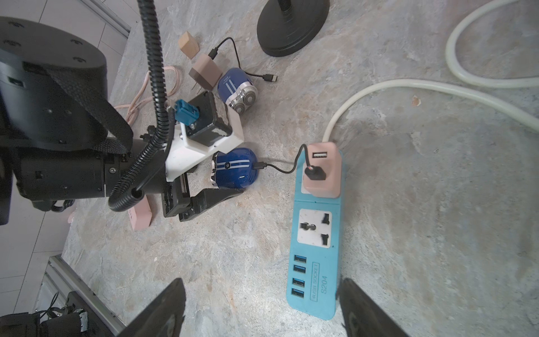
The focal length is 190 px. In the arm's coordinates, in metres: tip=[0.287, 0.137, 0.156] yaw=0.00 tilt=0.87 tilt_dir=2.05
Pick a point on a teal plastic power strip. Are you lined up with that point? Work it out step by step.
Teal plastic power strip: at (318, 248)
Going straight down, the gripper lands at: (316, 262)
Gap right in the picture ≈ 0.003 m
Gap up in the picture ≈ 0.013 m
Picture right, in the arm's axes = (cos(yaw), sin(yaw)) = (cos(0.00), sin(0.00)) = (1.000, 0.000)
Picture up, in the arm's axes = (-sin(yaw), cos(yaw)) = (0.000, 1.000)
Move = gap right · picture right + gap up · picture up = 0.003 · (1.000, 0.000) + 0.013 · (0.000, 1.000) = (0.003, 0.013) m
Target = tip + move = (0.287, 0.137) + (0.003, 0.013) = (0.290, 0.150) m
Length of the move = √(0.003² + 0.013²) = 0.013 m
Lined up (within 0.02 m)? 0.013 < 0.02, so yes
